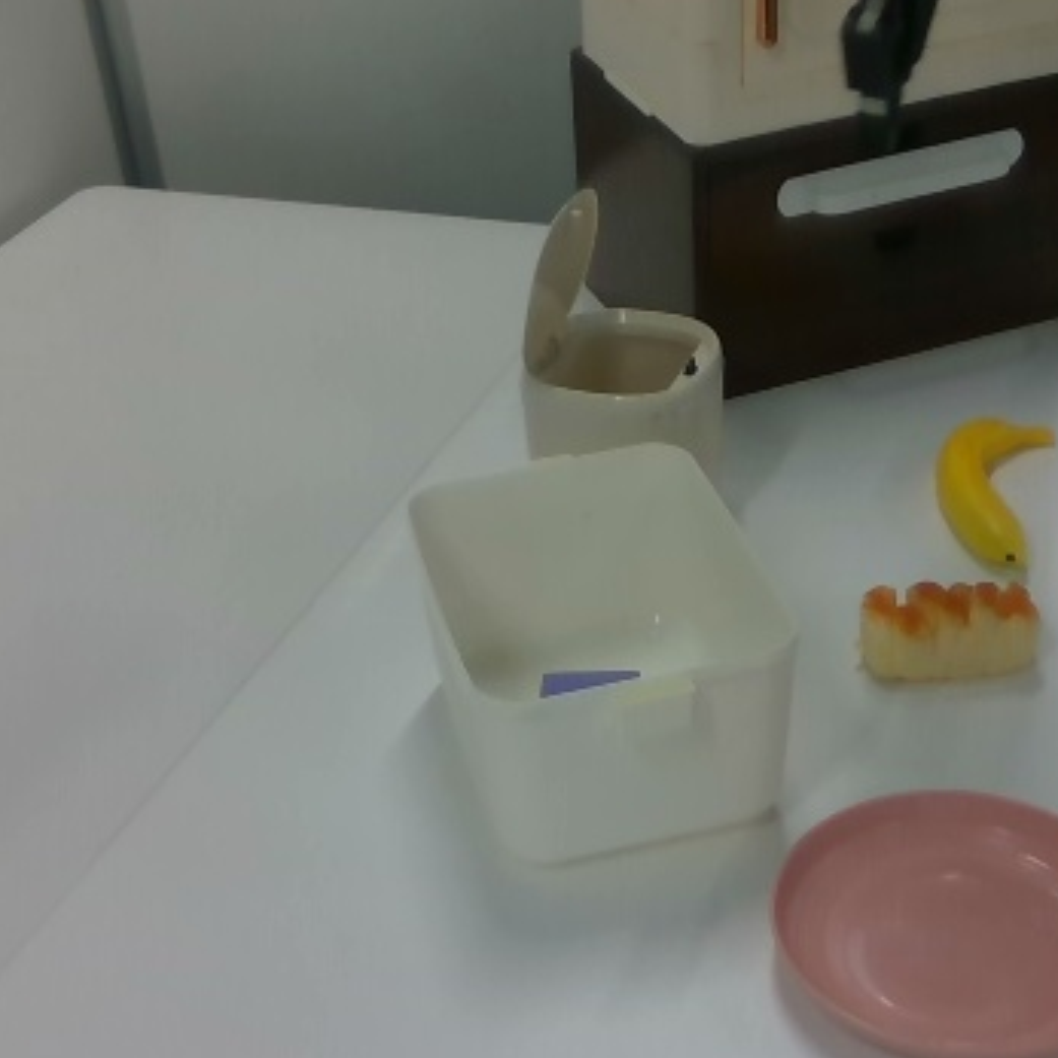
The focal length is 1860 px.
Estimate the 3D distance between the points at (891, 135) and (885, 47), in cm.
9.5
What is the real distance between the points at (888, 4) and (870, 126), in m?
0.08
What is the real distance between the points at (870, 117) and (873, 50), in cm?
6.9
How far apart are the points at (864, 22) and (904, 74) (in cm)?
8.3
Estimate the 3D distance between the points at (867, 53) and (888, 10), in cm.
2.7
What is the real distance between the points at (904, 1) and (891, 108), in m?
0.07
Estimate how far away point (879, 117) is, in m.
1.09
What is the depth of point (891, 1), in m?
1.03
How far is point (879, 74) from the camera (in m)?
1.05
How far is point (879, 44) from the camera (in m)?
1.02
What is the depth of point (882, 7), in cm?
103.3
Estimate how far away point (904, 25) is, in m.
1.06
